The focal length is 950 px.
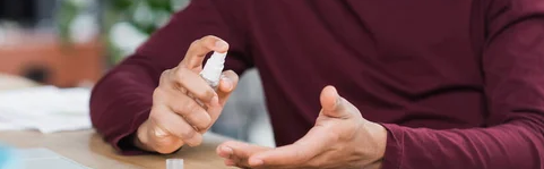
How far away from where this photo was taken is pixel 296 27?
54.7 inches

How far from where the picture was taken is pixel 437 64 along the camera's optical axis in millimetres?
1290

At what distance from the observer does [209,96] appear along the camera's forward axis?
3.14ft

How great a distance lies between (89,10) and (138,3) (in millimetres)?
733

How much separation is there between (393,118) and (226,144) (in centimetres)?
44

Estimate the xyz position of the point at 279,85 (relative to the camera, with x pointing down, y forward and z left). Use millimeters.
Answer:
(2, 1398, -12)

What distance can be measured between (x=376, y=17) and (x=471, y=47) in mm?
138

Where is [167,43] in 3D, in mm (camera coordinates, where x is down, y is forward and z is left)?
(-60, 1398, 153)

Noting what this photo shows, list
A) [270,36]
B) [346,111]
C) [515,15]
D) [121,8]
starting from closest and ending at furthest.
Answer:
[346,111] → [515,15] → [270,36] → [121,8]

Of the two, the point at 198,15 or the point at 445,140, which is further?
the point at 198,15

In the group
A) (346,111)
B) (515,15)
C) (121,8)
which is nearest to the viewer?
(346,111)

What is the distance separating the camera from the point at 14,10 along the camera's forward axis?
425cm

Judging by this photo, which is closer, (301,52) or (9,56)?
(301,52)

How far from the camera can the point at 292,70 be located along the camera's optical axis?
139 cm

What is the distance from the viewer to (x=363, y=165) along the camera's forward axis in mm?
953

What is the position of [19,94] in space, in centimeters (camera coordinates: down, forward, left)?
(2, 176, 47)

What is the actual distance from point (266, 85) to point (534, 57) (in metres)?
0.44

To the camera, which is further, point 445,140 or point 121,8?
point 121,8

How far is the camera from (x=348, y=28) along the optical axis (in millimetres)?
1346

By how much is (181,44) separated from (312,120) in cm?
23

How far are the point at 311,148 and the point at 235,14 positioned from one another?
1.87ft

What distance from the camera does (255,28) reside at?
1.42m

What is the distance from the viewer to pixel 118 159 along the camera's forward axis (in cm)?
104
